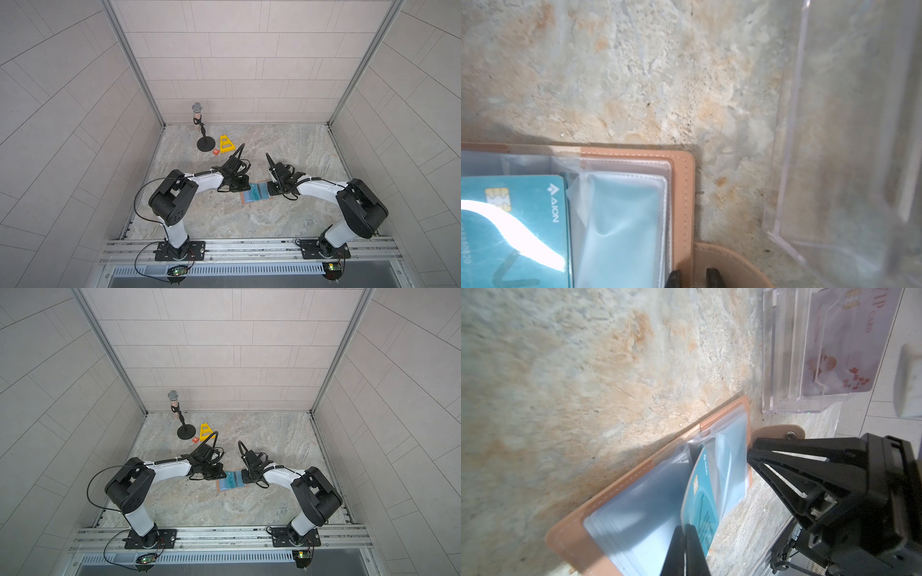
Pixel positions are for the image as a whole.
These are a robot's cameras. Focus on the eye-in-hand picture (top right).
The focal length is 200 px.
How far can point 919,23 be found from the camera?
0.257ft

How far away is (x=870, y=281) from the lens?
82 millimetres

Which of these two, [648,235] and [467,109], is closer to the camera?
[648,235]

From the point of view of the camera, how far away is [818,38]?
0.281 feet

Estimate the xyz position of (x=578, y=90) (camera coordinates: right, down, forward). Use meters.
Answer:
(-0.058, -0.025, 0.107)

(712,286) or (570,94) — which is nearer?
(712,286)

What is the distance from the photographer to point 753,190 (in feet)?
0.299

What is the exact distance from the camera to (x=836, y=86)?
0.084 m

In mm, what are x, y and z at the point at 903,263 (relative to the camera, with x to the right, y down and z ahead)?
(90, 47, 80)

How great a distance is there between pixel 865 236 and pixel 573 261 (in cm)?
13.9

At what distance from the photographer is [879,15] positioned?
0.081 metres

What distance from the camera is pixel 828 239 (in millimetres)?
85

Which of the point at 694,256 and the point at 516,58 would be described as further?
the point at 516,58

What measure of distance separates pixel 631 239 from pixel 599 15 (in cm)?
10.3

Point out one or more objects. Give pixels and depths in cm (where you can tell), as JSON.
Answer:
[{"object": "clear plastic stand", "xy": [851, 160]}, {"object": "teal VIP credit card", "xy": [510, 253], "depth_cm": 9.7}]

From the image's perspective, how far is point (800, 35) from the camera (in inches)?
3.42

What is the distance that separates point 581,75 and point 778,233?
121mm

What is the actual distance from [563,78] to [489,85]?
0.157 feet
